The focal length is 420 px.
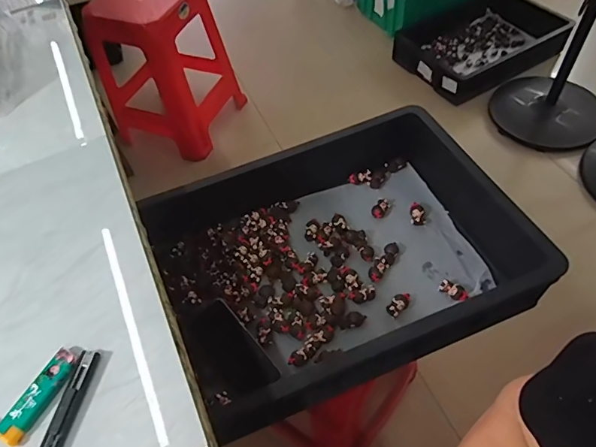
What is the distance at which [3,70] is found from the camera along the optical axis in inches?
23.35

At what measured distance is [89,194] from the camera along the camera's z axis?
1.550ft

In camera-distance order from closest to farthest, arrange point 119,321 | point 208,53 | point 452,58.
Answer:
1. point 119,321
2. point 208,53
3. point 452,58

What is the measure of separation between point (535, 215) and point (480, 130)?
14.37 inches

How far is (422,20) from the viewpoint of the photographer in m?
1.847

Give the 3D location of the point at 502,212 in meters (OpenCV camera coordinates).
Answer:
(0.317, -0.016, 0.661)

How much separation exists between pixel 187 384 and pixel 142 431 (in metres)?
0.048

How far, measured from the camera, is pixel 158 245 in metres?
0.774

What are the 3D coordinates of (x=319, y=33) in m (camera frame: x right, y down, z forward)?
(0.090, -0.791, 1.830)

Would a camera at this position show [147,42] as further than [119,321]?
Yes

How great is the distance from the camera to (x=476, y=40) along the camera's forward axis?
6.027ft

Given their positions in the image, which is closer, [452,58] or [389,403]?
[389,403]

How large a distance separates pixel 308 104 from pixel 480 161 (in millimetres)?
706

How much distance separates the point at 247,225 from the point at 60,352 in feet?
1.530

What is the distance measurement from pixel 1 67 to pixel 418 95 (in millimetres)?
1361

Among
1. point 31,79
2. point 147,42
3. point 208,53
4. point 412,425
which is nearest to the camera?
point 31,79

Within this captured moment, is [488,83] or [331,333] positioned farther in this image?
[488,83]

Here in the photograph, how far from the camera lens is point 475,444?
0.965ft

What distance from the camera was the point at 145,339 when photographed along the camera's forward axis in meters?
0.366

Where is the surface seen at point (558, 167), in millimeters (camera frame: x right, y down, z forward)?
(851, -179, 1408)

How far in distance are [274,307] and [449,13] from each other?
169.5 centimetres

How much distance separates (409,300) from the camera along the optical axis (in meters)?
0.682

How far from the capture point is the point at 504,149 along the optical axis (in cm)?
150.6
